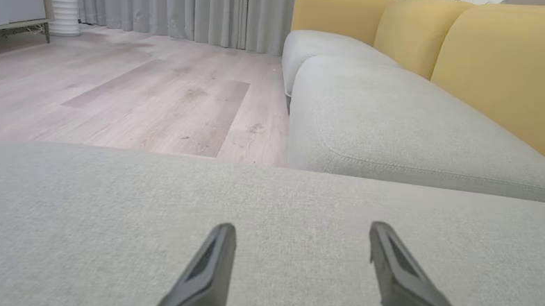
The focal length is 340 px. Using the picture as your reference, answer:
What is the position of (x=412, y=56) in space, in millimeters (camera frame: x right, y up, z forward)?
(718, 492, 1772)

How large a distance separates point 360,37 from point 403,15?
0.599m

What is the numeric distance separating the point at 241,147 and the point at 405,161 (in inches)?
33.72

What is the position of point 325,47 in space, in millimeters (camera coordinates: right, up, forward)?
(265, 519, 1770)

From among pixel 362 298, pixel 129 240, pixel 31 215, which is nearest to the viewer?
pixel 362 298

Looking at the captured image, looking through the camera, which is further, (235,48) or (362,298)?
(235,48)

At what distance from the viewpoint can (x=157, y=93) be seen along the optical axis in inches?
73.91

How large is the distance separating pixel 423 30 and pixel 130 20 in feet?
9.446

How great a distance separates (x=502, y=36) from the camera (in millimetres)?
1080

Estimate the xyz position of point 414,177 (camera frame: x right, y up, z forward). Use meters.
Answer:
(0.247, -0.042, 0.577)

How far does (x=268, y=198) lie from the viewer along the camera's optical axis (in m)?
0.331

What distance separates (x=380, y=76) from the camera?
1117mm

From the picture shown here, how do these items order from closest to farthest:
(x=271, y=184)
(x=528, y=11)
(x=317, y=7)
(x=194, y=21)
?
(x=271, y=184) → (x=528, y=11) → (x=317, y=7) → (x=194, y=21)

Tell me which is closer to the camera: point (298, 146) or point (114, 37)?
point (298, 146)

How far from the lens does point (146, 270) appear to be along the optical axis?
227 millimetres

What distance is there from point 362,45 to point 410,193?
6.406ft

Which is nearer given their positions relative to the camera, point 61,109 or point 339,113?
point 339,113

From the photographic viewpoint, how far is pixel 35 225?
0.264 metres

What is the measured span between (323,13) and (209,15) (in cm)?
130.2

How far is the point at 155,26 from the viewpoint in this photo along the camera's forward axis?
11.732 feet

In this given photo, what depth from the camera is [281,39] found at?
3539 millimetres

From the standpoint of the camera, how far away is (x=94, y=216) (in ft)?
0.919

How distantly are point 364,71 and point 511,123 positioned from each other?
46.8 centimetres
